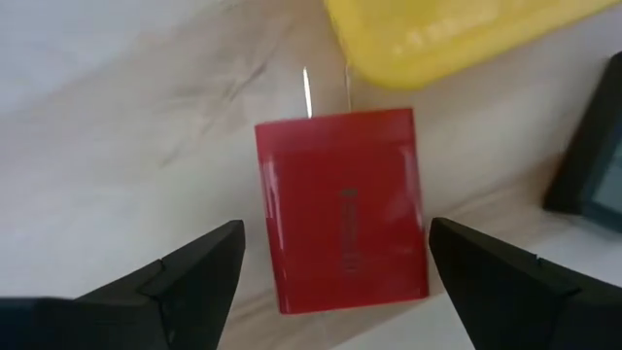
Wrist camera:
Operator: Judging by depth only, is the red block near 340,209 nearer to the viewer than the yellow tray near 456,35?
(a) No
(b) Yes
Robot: (a) No
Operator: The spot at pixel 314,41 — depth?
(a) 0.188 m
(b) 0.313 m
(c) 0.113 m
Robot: (c) 0.113 m
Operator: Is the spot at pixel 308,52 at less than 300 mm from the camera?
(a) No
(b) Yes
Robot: (b) Yes
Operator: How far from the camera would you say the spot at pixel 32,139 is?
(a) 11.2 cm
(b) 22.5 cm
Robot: (a) 11.2 cm
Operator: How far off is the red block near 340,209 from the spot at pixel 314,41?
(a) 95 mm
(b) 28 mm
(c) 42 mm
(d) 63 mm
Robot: (d) 63 mm
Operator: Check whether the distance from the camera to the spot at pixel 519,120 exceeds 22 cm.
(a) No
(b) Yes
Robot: (a) No
